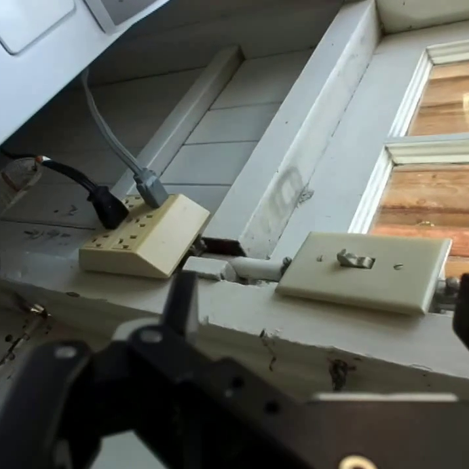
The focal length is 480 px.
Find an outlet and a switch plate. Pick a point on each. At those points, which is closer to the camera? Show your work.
Outlet: pixel (139, 249), depth ≈ 41.8 cm
Switch plate: pixel (386, 289), depth ≈ 31.6 cm
Compare the depths: 31.6 < 41.8
Closer: switch plate
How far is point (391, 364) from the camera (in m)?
0.29
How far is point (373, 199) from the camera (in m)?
0.47
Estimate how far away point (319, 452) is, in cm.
7.1
